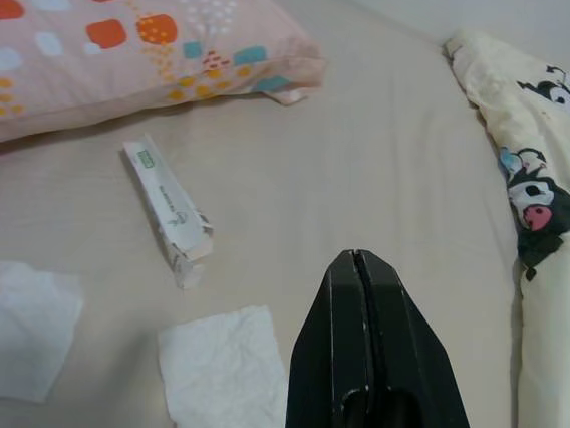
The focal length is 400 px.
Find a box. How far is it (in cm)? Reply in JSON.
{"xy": [166, 208], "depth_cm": 35.6}
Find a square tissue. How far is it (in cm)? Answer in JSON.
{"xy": [223, 379], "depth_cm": 32.2}
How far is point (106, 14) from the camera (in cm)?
35.3
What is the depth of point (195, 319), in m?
0.339
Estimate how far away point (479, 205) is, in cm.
57.8
